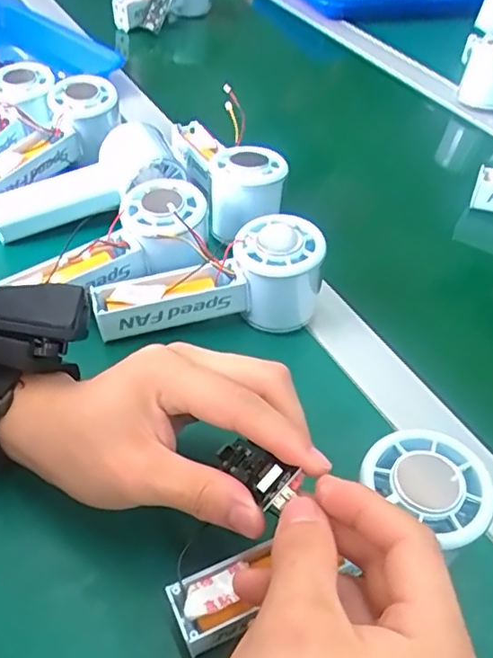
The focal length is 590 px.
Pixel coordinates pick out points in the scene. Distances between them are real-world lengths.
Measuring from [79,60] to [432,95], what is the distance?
1.363ft

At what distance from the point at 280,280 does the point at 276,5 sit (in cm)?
73.4

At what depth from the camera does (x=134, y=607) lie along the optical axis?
270 mm

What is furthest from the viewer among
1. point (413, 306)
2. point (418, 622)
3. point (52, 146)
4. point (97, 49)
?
point (413, 306)

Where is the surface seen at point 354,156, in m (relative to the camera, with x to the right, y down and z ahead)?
(0.198, -0.317, 1.127)

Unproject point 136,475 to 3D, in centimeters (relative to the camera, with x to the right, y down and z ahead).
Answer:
(-4.6, 6.2, 24.3)

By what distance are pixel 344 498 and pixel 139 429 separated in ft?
0.294

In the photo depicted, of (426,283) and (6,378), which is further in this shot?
(426,283)

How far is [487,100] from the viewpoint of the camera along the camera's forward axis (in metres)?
0.753

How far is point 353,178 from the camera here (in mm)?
1162

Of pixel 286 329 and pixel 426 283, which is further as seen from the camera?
pixel 426 283

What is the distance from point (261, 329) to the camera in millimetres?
406

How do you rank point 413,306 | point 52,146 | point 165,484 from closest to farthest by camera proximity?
point 165,484 < point 52,146 < point 413,306

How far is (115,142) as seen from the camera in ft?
1.575

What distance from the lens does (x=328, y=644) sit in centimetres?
17.5

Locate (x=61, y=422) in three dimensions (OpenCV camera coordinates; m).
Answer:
(-0.083, 0.042, 0.261)

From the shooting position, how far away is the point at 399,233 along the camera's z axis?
104.4 centimetres

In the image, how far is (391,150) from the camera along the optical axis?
0.950m

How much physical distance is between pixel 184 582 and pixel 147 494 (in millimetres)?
42

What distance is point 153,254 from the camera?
401mm

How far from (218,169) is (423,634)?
1.143 feet

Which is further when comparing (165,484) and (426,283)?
(426,283)

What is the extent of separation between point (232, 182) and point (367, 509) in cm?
28.9
